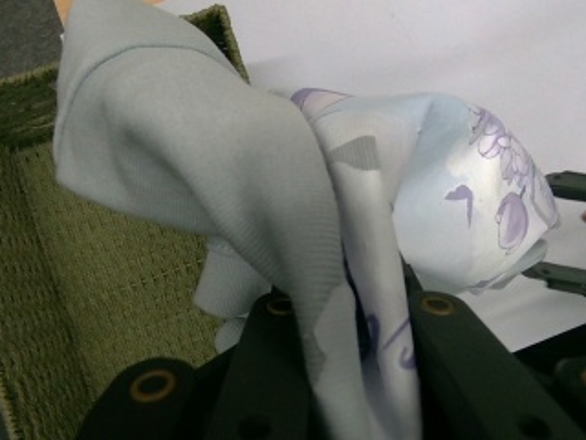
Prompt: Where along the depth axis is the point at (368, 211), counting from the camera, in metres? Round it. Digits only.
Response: 0.07

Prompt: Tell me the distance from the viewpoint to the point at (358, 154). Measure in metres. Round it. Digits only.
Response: 0.07

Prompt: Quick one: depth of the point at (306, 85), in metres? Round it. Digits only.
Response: 0.44

